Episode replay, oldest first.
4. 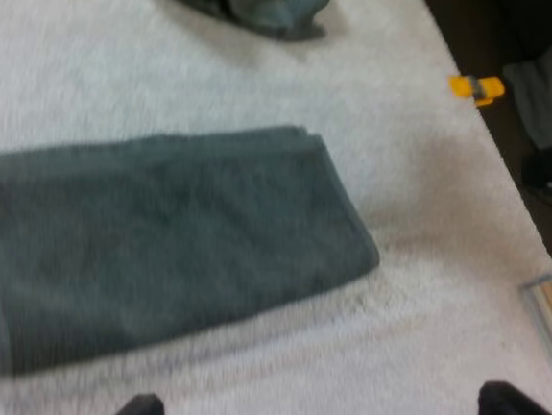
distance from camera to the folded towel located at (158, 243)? 31.5 centimetres.
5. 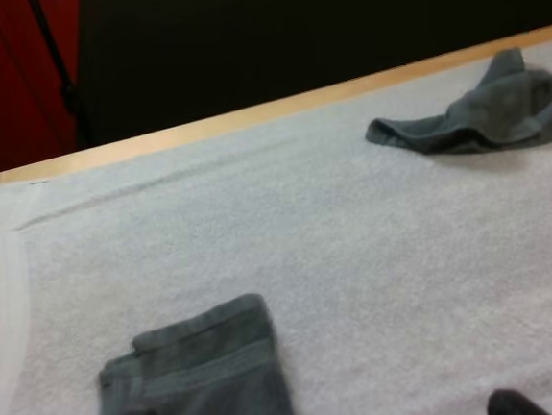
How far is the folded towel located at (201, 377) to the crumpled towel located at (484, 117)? 38.9 centimetres.
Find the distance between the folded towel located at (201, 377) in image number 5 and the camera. 42.8 centimetres.
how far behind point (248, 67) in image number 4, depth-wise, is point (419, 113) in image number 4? 10.3 centimetres.
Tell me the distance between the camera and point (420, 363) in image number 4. 40.1 centimetres.
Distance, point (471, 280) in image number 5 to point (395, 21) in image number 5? 71.0 centimetres.
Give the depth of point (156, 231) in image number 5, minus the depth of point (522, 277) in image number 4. 8.1 centimetres.
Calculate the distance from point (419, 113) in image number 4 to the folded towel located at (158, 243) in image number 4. 28.6 centimetres.
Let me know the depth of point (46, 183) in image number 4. 29.4 centimetres.
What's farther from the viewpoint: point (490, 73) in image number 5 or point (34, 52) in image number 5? Point (34, 52) in image number 5.
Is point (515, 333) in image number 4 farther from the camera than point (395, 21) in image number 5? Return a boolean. False
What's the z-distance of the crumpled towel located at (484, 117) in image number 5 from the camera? 60.4 centimetres.
